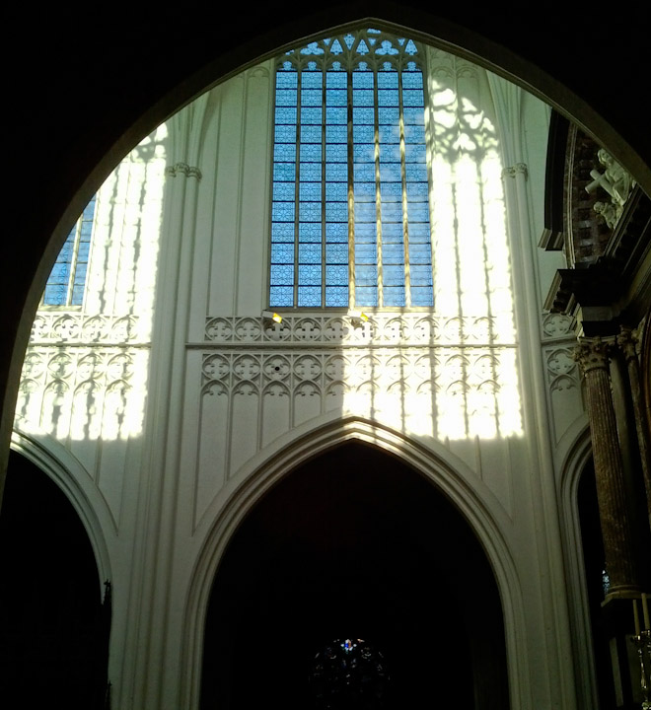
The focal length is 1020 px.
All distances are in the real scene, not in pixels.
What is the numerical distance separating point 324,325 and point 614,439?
4.34m

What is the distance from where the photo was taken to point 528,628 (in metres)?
11.3

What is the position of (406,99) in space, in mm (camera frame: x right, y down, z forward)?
(1186, -3730, 14797)

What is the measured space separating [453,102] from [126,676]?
8.86 meters

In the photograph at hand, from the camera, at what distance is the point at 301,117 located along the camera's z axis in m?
14.7

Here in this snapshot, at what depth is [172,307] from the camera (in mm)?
12891

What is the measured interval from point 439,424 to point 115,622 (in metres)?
4.43

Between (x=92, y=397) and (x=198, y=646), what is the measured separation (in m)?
3.31

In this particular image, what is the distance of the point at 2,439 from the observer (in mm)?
3732

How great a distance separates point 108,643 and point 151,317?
4.08 metres

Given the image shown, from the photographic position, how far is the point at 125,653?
11.2 metres

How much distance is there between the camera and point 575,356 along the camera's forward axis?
10.7 meters

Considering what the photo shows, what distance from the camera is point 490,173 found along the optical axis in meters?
13.9

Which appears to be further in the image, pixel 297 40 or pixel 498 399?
pixel 498 399

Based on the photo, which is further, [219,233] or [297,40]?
[219,233]

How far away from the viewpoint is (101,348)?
1280cm

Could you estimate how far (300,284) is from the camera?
1359 centimetres

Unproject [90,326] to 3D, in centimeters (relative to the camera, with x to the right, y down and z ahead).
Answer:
(-301, -36, 1299)

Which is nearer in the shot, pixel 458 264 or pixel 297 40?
pixel 297 40

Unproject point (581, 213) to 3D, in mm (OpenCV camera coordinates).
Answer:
(2773, -1534, 11000)

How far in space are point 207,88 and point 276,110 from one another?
33.4ft
